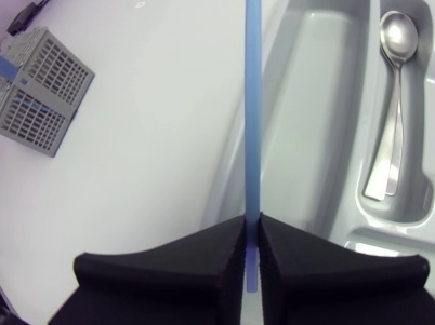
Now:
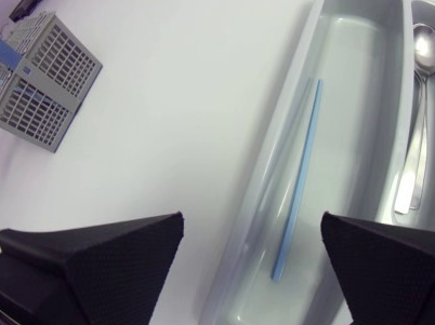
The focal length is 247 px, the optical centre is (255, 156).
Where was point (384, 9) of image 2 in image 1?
[356, 0]
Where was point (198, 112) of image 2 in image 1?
[179, 112]
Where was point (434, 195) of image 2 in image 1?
[411, 181]
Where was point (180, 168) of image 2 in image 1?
[163, 165]
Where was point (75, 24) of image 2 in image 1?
[69, 35]
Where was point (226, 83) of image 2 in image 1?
[205, 83]
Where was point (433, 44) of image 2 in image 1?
[407, 30]
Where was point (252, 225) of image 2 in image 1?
[222, 211]
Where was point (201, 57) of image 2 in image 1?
[183, 61]
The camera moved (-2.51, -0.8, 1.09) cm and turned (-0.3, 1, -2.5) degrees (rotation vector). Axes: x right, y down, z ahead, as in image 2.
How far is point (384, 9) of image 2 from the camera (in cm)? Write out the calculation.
Match in image 1: (356, 0)
Lens distortion: too large to triangulate
Estimated depth ≈ 19.8 cm
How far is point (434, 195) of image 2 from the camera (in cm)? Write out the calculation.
Match in image 1: (411, 181)
Lens distortion: too large to triangulate
Estimated depth ≈ 16.3 cm
